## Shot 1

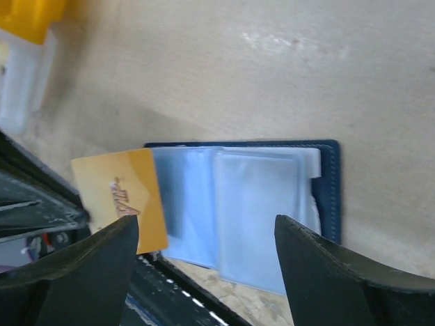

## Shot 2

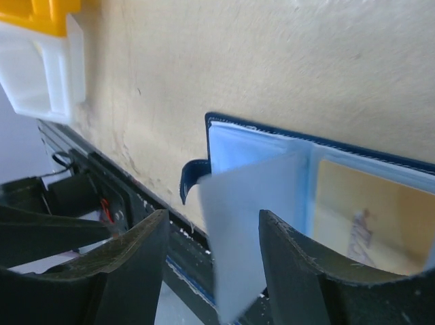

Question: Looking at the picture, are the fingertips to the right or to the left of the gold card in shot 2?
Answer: Left

